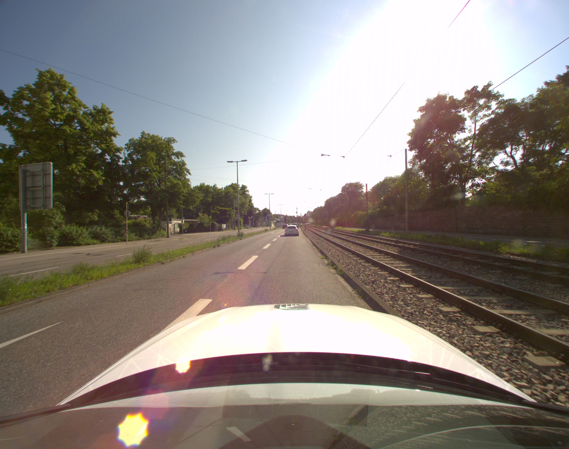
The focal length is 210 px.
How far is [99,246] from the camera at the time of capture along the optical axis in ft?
58.2

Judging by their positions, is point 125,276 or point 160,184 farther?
point 160,184

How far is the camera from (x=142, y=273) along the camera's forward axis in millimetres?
6763

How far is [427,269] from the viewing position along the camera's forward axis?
21.3ft

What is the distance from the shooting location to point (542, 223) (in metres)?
12.8

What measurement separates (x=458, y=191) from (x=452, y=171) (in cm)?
316

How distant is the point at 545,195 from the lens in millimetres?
12492

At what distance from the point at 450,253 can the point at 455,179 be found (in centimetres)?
1585

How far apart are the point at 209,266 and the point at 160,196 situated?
23.6 meters

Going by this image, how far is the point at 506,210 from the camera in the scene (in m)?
15.0

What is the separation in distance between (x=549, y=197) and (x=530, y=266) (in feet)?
32.5

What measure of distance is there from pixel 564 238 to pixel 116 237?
3425 centimetres

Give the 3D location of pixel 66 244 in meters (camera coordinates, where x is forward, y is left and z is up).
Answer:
(17.82, 18.57, -1.77)

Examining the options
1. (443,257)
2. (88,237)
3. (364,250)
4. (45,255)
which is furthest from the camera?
(88,237)

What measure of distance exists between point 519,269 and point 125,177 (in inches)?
1326

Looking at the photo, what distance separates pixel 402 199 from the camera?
29259 mm

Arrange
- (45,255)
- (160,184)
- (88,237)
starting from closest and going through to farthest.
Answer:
(45,255), (88,237), (160,184)

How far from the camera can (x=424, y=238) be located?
48.3 ft

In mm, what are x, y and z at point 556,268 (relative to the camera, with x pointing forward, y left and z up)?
(5960, -7501, -1237)

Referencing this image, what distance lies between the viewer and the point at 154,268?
7.62 m

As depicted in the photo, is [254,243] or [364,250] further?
[254,243]

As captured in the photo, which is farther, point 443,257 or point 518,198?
point 518,198

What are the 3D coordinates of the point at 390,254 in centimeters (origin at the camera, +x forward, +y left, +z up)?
(943, -453, -135)
